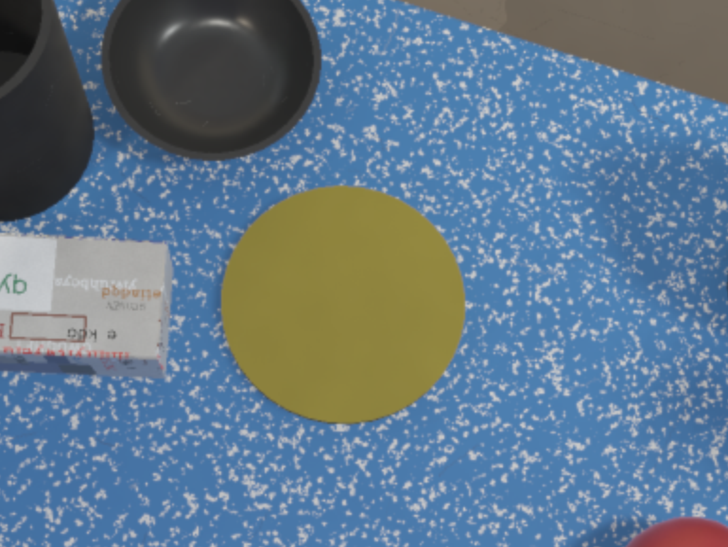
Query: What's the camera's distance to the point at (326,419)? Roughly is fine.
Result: 0.56m.
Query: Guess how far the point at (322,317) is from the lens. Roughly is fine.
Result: 0.57m.
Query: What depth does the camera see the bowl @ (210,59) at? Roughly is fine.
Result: 0.60m.
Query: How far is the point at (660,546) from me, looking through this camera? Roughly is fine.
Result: 0.52m.
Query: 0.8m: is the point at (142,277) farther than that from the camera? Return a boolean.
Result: False
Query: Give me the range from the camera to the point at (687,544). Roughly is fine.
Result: 0.51m.
